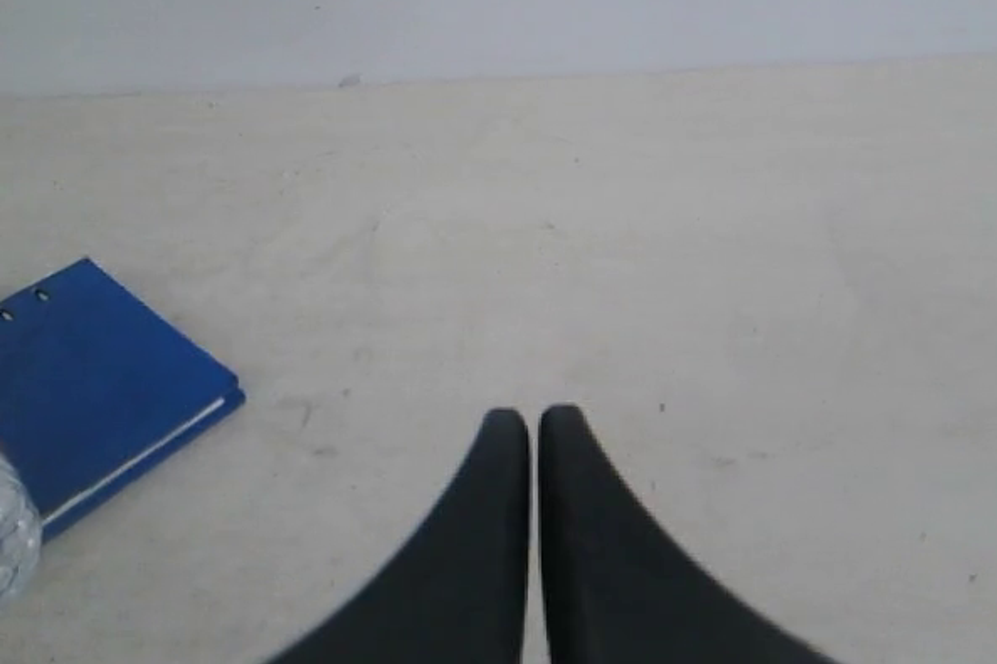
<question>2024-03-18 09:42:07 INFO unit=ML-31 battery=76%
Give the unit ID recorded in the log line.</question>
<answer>The unit ID is ML-31.</answer>
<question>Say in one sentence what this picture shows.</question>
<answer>A gripper's two dark fingers reach over a pale, marked surface with a blue binder-like book and part of a clear, shiny object at the left edge.</answer>
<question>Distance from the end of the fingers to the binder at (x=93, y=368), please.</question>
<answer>Straight-line range from the fingertips to the binder at (x=93, y=368): 355 mm.</answer>
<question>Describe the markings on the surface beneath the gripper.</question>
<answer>It has scattered small dark specks, faint scuffs and smudges.</answer>
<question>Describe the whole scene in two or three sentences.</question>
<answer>A wide, pale surface fills most of the view, with a plain light area beyond its far edge. A blue book or binder with holes near one edge lies at the left, partly cut off, with a bit of a clear, shiny object in front of it. Two dark gripper fingers point in from the bottom, and the rest of the surface is mostly empty.</answer>
